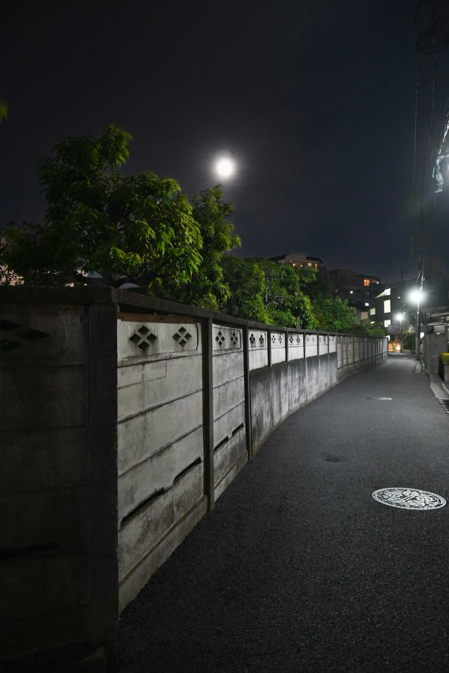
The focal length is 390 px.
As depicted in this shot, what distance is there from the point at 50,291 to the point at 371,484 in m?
4.65

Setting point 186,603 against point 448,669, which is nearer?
point 448,669

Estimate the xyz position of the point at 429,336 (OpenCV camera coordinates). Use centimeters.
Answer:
(1282, 0, 2451)

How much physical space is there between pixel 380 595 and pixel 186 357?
2513 millimetres

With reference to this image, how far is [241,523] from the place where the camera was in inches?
159

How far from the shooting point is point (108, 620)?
7.89 ft

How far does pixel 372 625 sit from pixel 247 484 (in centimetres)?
284

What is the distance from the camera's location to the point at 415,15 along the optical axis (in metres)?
11.5

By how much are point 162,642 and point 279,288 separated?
25.6 metres

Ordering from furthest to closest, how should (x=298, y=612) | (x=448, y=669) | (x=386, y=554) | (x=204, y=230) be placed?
(x=204, y=230), (x=386, y=554), (x=298, y=612), (x=448, y=669)

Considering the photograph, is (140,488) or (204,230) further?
(204,230)

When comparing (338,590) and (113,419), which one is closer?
(113,419)

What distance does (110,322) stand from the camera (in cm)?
244

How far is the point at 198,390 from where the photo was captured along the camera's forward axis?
4259mm

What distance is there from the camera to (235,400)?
5.72m

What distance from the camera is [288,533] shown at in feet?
12.4

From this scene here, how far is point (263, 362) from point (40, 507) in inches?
235

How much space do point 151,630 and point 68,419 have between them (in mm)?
1467

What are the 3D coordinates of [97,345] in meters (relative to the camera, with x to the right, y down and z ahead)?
(-0.77, 0.06, 2.40)

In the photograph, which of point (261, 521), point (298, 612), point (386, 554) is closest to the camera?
point (298, 612)

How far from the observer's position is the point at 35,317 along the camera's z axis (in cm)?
228

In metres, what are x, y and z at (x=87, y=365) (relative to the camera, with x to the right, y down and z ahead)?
(-0.83, 0.17, 2.39)

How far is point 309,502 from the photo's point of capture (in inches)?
180
